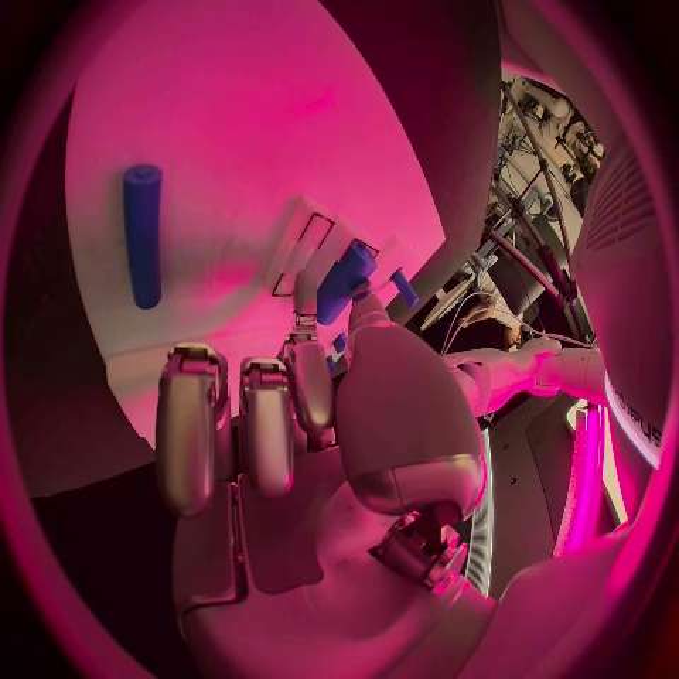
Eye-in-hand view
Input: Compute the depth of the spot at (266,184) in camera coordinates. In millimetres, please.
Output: 78 mm.
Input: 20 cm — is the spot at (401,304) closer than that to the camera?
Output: No.
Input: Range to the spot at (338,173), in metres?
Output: 0.095 m.
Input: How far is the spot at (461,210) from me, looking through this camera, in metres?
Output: 0.229 m.
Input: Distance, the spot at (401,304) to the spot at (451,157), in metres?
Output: 0.310 m.
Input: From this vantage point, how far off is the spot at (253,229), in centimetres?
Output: 9.2 cm.
